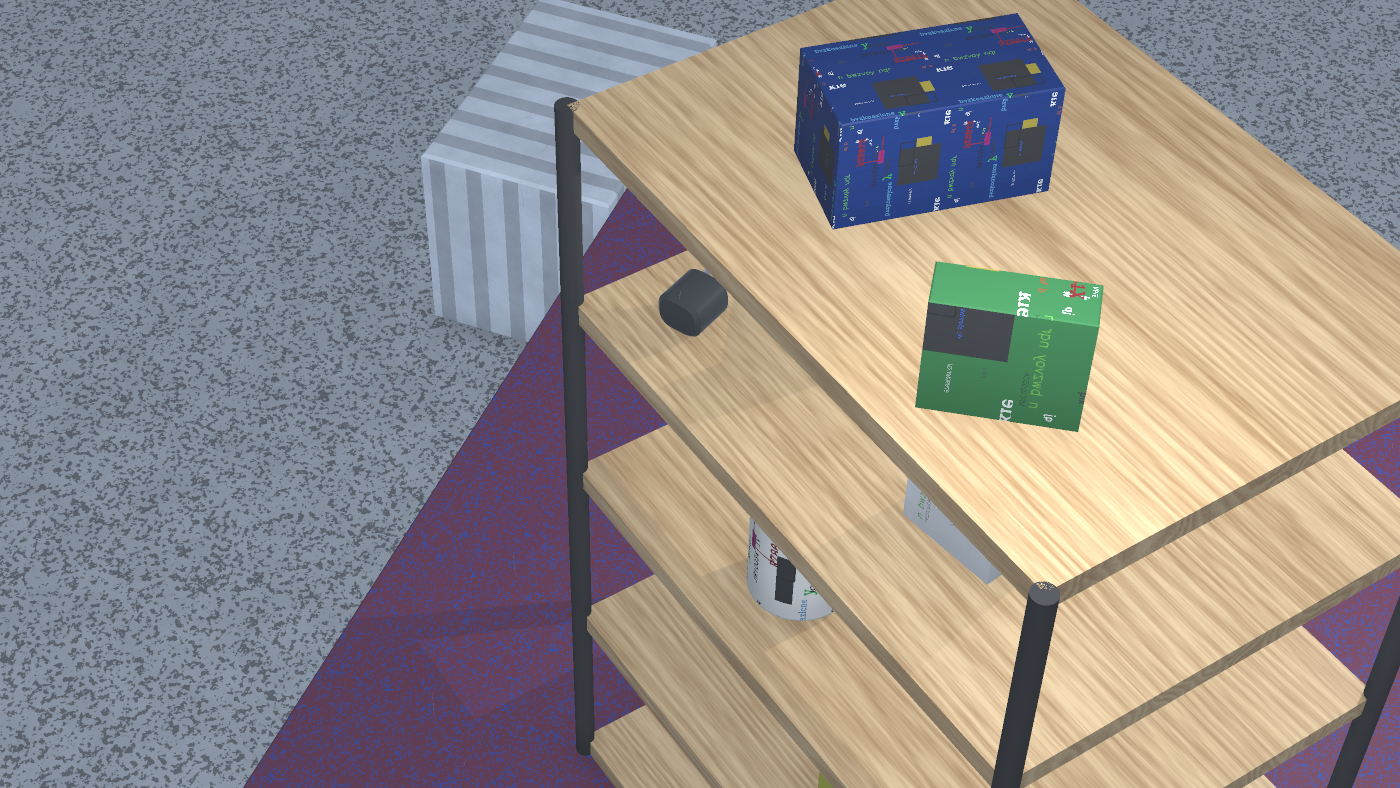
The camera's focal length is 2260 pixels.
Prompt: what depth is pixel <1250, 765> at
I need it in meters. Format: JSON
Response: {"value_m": 1.34}

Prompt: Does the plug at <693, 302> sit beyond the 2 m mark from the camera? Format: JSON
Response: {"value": false}

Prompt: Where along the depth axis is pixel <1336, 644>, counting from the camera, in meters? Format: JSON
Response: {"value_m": 1.80}

